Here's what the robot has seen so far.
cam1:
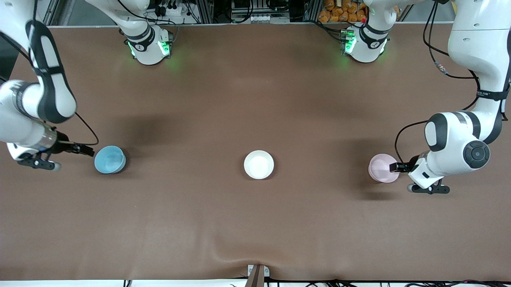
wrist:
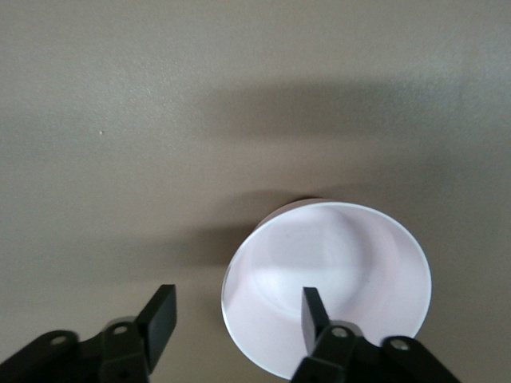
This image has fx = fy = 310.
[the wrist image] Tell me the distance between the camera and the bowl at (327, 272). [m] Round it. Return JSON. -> {"value_m": 0.21}
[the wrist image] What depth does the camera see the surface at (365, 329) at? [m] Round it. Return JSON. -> {"value_m": 0.20}
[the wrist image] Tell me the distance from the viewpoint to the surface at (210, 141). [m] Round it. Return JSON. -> {"value_m": 0.19}
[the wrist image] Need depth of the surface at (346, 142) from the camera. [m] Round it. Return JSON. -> {"value_m": 0.19}
